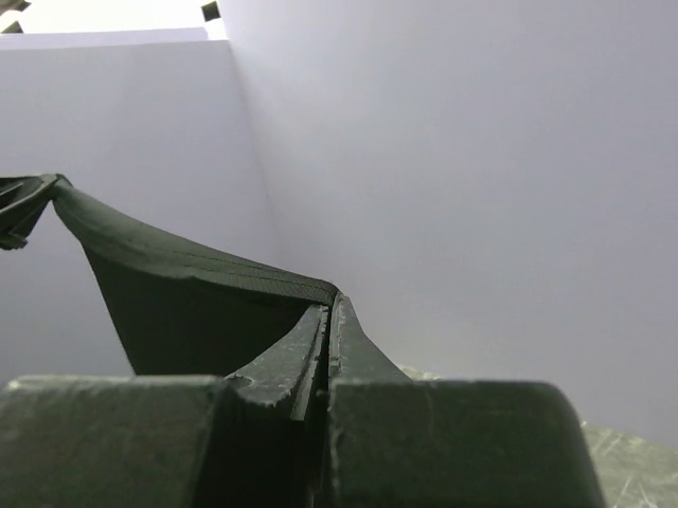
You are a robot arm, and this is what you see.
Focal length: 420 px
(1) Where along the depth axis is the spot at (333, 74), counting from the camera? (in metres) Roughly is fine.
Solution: 0.90m
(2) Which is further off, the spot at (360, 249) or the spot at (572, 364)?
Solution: the spot at (360, 249)
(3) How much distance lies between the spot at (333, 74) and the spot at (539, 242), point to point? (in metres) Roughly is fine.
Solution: 0.55m
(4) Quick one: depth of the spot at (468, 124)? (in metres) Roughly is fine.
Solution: 0.77m
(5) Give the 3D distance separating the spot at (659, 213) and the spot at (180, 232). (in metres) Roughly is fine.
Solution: 0.97m
